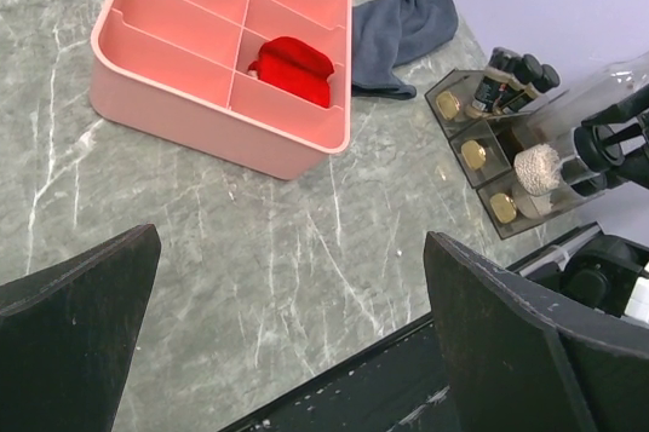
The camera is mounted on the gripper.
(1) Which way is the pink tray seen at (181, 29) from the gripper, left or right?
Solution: Easy: left.
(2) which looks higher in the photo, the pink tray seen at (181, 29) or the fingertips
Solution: In the photo, the pink tray seen at (181, 29) appears higher than the fingertips.
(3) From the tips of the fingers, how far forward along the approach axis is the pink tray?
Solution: 33.7 cm in the pointing direction.
